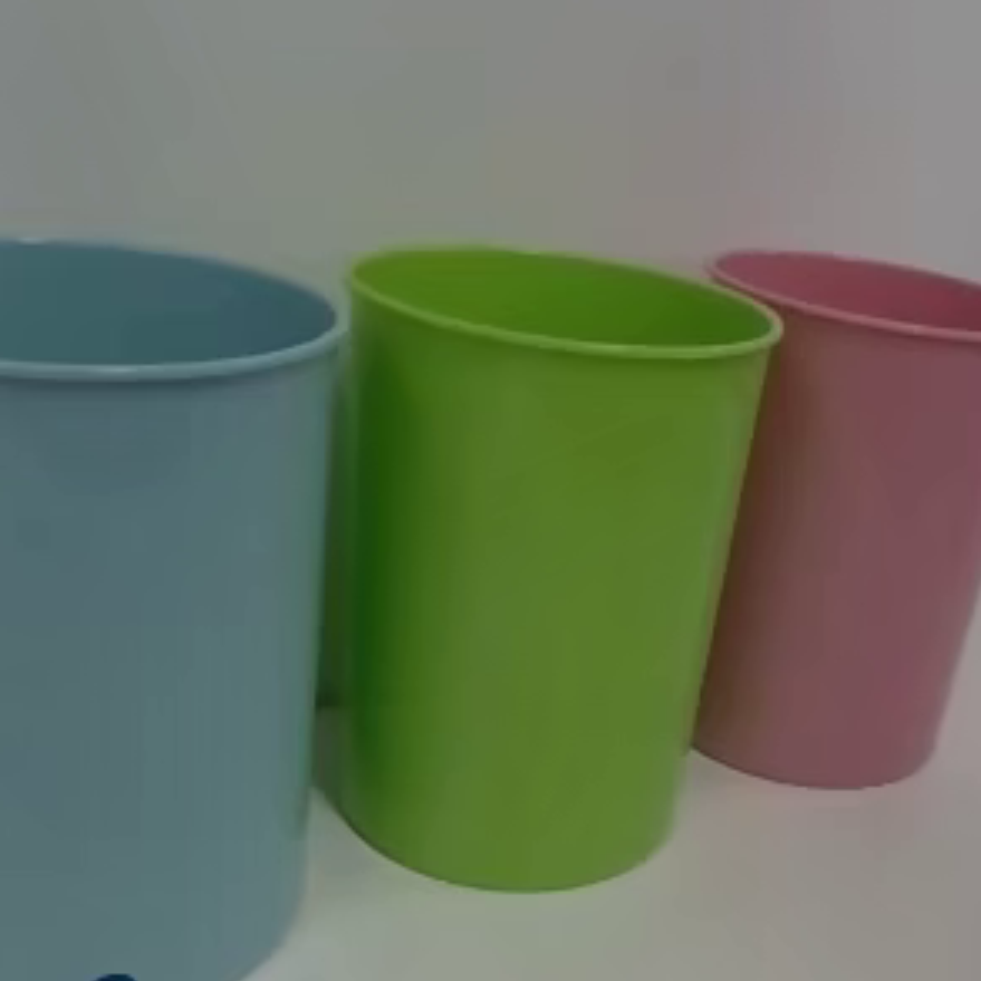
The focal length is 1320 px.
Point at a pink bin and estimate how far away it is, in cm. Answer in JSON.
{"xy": [888, 443], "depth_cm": 55.5}
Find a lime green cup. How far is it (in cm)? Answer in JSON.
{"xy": [537, 517], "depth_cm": 45.1}
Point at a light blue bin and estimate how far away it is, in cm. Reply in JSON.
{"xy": [85, 564], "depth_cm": 34.9}
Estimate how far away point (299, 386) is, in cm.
37.4
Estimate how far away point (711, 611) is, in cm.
53.4
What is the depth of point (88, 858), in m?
0.383
